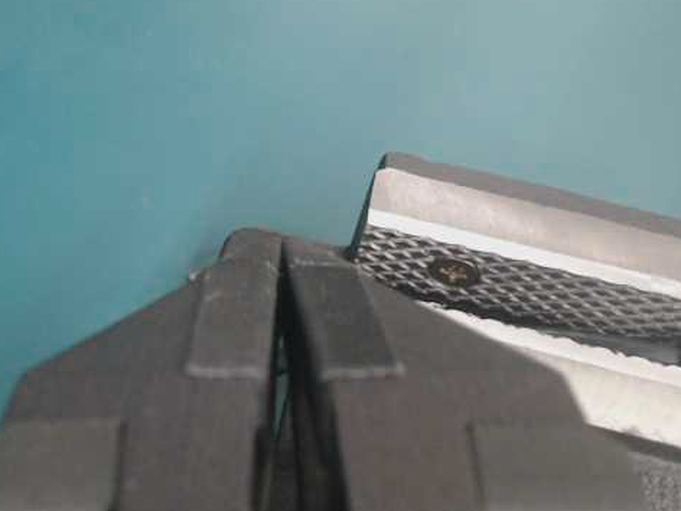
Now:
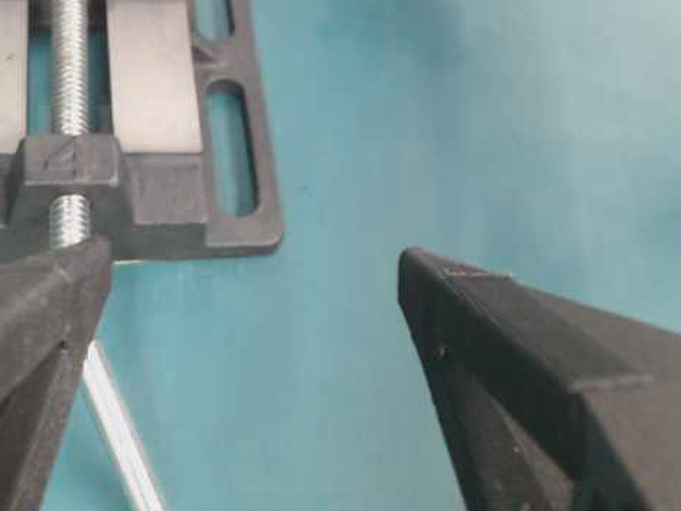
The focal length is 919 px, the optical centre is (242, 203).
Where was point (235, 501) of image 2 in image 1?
out of view
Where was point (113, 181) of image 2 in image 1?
out of view
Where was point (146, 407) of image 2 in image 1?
out of view
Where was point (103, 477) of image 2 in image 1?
out of view
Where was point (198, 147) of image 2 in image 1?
out of view
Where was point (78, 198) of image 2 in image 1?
out of view
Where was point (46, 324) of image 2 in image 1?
on the gripper
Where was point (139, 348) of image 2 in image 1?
out of view
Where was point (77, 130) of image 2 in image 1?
out of view
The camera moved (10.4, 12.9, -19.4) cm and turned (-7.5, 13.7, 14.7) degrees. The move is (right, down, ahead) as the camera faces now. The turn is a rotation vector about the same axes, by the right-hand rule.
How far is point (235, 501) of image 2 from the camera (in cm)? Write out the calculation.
In image 1: out of view, so can't triangulate
Depth ≈ 30.7 cm
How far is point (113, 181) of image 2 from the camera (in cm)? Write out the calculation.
In image 1: out of view, so can't triangulate
Depth ≈ 30.6 cm
